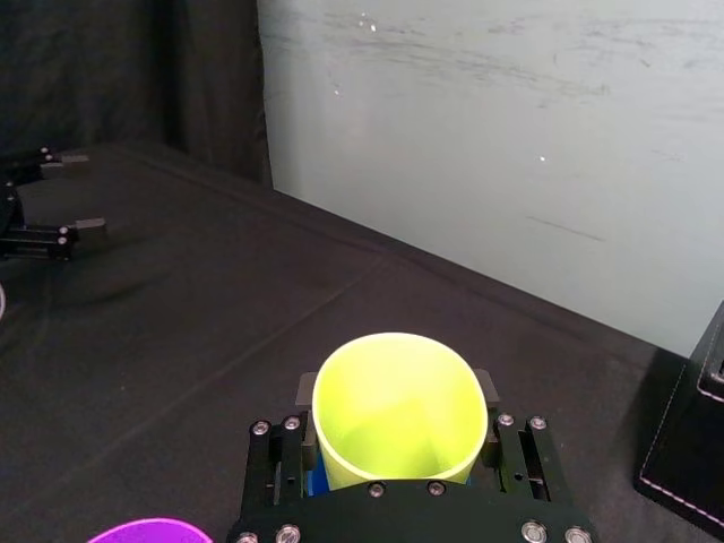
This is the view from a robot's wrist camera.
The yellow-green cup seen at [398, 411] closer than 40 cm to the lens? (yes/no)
Yes
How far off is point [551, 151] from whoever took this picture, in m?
0.601 m
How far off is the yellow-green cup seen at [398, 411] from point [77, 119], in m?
0.779 m
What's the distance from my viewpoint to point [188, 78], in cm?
80.5 cm
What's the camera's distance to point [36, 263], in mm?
439 mm
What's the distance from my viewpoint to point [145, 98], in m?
0.763 m
